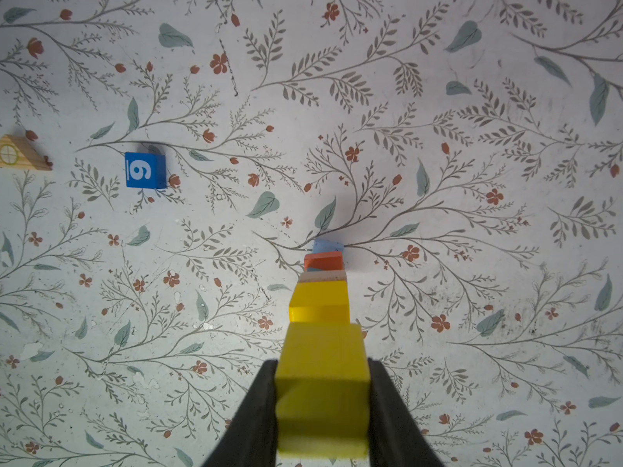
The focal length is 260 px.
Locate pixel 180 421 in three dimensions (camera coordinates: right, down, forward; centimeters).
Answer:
(-14.8, 20.0, 30.8)

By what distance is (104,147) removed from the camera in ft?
0.853

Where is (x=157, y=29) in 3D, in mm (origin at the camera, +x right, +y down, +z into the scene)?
(-137, -173, 237)

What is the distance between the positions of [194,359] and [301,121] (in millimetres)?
259

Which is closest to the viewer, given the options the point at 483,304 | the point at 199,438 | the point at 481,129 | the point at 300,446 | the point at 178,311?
the point at 300,446

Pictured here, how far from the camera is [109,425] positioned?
0.316m

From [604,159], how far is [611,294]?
0.124 m

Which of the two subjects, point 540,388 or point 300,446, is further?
point 540,388

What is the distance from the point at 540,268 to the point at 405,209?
0.470 ft

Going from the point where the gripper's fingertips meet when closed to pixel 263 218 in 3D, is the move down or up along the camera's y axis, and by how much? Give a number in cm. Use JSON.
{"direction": "up", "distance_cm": 6.2}

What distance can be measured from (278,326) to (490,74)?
300 millimetres

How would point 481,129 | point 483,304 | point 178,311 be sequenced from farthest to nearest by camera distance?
point 178,311 → point 483,304 → point 481,129

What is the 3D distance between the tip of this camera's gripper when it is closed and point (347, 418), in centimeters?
1.8

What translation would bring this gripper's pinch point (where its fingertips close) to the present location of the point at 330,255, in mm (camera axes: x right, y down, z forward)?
(12, -33, 107)

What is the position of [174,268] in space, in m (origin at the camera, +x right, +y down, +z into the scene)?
(-0.140, 0.033, 0.276)

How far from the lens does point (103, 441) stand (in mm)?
320

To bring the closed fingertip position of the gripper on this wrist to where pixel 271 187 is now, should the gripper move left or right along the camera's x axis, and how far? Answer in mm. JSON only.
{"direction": "left", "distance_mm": 42}

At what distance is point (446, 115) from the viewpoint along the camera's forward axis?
0.749 feet

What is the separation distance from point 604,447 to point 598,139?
0.306 m

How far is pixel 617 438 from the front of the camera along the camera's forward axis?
0.878 feet

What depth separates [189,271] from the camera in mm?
275

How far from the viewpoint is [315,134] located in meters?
0.241

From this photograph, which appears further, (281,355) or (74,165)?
(74,165)

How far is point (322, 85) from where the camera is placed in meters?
0.233

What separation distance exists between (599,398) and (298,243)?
0.350 meters

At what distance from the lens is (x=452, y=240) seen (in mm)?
247

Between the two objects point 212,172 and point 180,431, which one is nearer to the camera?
point 212,172
